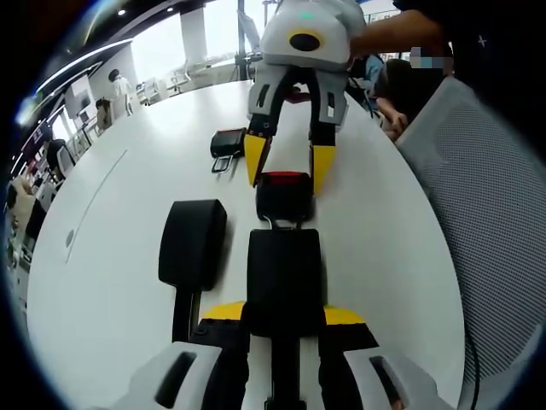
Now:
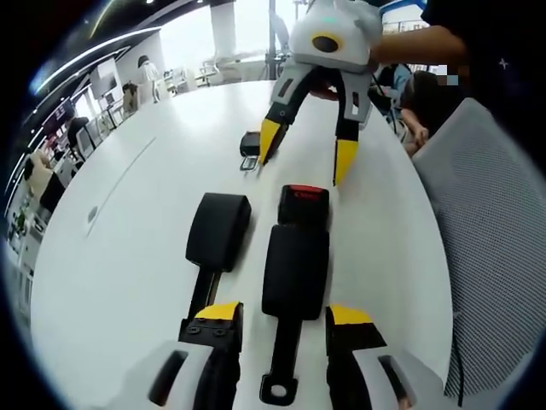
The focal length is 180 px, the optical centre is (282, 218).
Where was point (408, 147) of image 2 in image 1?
[388, 134]
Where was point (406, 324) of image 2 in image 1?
[414, 320]
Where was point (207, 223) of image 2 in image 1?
[178, 236]
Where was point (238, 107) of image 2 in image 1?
[209, 110]
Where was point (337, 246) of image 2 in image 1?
[328, 246]
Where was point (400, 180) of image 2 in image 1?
[386, 167]
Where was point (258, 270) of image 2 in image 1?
[242, 284]
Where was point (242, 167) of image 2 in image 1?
[214, 169]
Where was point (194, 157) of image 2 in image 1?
[165, 166]
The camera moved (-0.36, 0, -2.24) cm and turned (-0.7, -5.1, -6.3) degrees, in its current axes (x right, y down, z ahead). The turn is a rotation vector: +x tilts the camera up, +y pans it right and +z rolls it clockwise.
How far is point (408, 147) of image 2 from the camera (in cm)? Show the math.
Match in image 1: (388, 134)
Lens distortion: too large to triangulate
Depth by eye ≈ 68.6 cm
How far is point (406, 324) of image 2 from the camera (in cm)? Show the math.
Match in image 1: (414, 320)
Lens distortion: too large to triangulate
Depth by eye ≈ 12.5 cm
